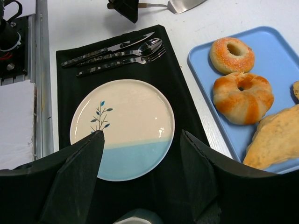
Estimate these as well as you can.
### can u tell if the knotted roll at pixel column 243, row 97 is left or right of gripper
right

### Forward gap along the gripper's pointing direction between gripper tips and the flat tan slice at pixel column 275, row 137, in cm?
7.8

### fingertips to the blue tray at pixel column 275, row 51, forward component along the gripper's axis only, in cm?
29.0

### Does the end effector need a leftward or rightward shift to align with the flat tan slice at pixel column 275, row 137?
right

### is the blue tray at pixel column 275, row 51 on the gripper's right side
Yes.

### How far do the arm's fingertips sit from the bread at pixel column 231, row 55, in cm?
32.2

